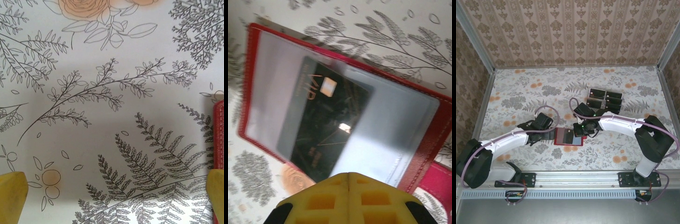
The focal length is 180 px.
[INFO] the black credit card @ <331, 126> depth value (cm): 12.8
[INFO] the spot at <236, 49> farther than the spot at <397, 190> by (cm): 9.2
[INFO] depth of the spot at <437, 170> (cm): 11.3
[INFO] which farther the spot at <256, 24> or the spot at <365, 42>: spot at <256, 24>
